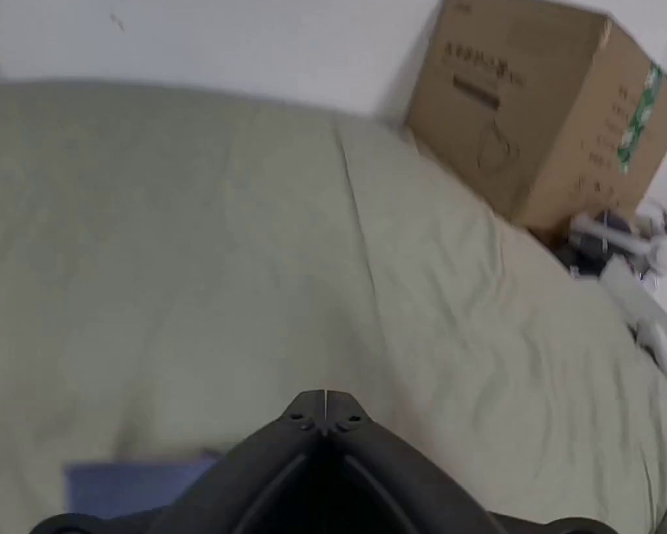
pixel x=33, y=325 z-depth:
26.5 cm
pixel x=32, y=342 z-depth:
25.3 cm
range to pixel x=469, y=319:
45.2 cm
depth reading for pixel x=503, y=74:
75.2 cm
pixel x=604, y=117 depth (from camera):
61.1 cm
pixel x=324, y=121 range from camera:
93.2 cm
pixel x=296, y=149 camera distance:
72.0 cm
